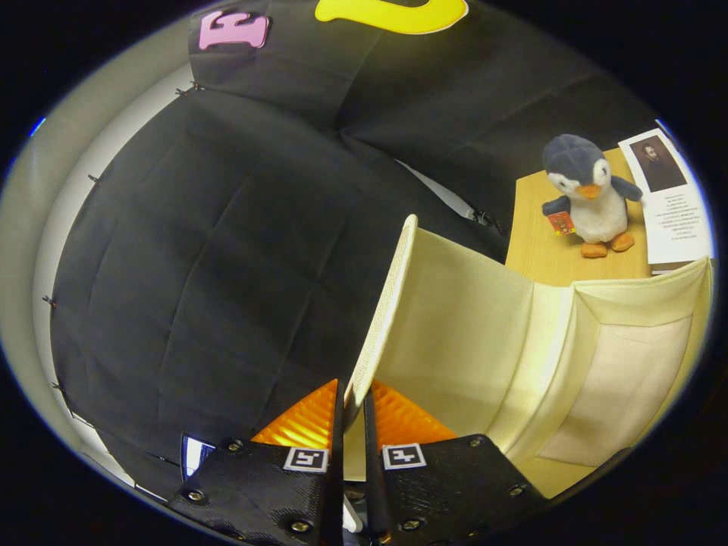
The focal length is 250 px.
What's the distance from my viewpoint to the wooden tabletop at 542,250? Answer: 43 cm
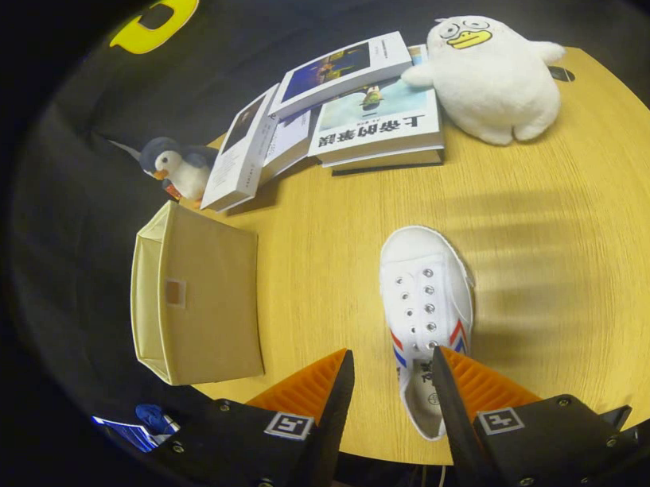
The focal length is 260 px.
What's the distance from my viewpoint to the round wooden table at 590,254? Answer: 16 cm
